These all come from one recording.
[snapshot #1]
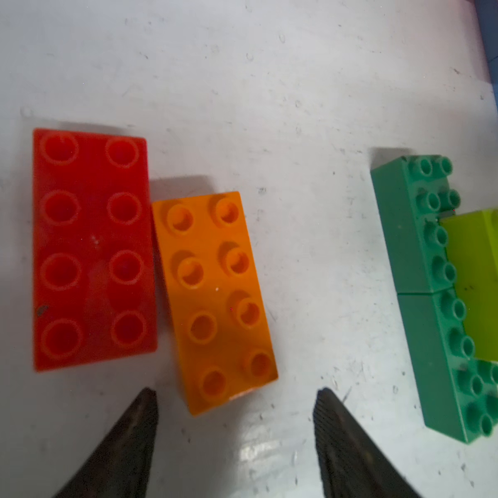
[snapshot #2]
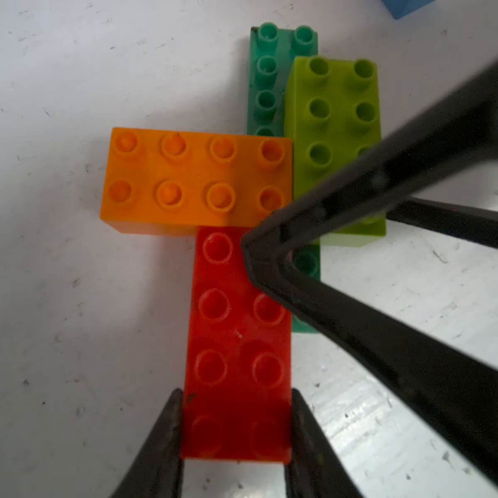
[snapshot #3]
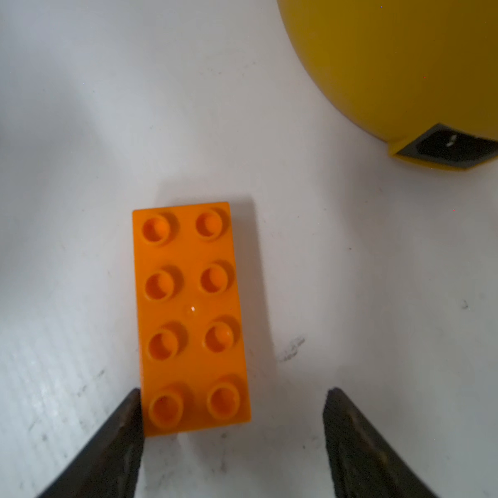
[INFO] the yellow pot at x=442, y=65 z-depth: 77 millimetres
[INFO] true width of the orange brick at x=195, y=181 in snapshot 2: 33 millimetres
